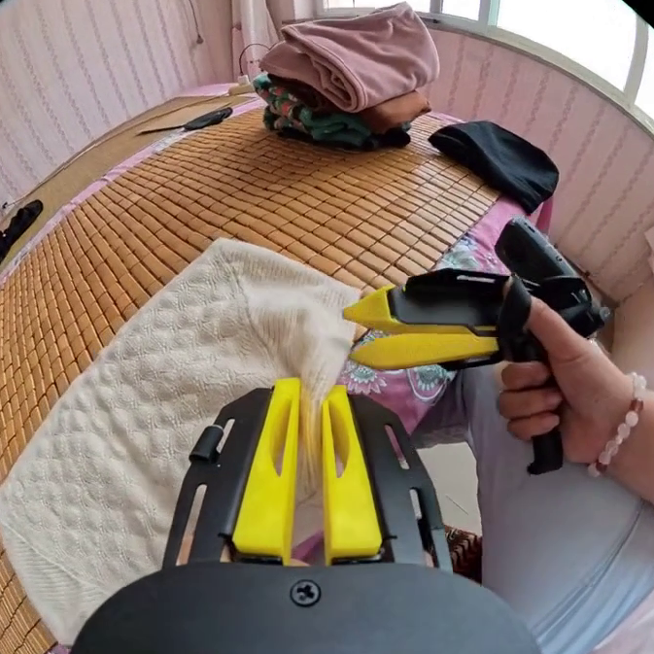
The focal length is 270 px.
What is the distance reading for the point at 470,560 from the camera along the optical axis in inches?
11.29

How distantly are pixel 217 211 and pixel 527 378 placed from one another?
511 mm

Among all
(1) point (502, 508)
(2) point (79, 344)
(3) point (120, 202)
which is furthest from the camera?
(3) point (120, 202)

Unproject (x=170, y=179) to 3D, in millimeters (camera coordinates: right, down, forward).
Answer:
(-368, -375, 561)

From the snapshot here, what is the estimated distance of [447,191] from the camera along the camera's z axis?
0.486m

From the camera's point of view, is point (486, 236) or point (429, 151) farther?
point (429, 151)

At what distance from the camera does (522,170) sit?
0.521 metres

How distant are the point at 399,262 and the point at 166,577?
15.43 inches

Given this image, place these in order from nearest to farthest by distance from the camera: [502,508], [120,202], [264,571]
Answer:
1. [264,571]
2. [502,508]
3. [120,202]

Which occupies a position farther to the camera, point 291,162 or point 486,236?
point 291,162

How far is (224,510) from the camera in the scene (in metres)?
0.058

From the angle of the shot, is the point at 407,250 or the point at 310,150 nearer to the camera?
the point at 407,250

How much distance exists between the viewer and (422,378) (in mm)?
305

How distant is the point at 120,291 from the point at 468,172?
0.731m

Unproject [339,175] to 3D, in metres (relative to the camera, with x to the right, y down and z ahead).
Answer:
(0.026, -0.299, 0.505)

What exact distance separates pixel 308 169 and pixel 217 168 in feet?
0.724

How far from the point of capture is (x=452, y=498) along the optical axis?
71.9 centimetres

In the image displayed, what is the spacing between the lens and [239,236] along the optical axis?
0.410 metres

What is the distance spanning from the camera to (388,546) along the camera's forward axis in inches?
2.04

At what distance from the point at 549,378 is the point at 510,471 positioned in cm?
11.7

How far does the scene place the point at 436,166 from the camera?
53.8 cm

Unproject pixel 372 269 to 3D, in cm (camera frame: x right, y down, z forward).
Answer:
(6.2, -7.9, 37.1)

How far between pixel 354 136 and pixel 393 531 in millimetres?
693
